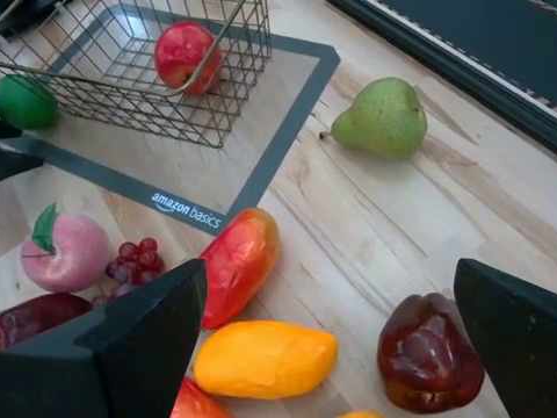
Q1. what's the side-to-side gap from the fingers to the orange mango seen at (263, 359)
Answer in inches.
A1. 1.4 inches left

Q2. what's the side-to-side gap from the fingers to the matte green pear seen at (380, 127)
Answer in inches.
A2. 2.6 inches right

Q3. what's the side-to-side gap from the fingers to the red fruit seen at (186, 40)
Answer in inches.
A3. 5.3 inches left

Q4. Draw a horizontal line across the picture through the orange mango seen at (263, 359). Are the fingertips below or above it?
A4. above

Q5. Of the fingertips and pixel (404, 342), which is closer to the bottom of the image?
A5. pixel (404, 342)

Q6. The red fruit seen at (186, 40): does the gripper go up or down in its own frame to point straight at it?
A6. up

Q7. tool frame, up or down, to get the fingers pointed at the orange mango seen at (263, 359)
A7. down

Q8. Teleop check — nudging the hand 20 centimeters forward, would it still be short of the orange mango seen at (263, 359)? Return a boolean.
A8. false

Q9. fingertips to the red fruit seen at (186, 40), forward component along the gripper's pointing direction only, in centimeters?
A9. 36.4 centimeters

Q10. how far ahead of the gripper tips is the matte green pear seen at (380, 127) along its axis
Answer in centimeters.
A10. 26.7 centimeters

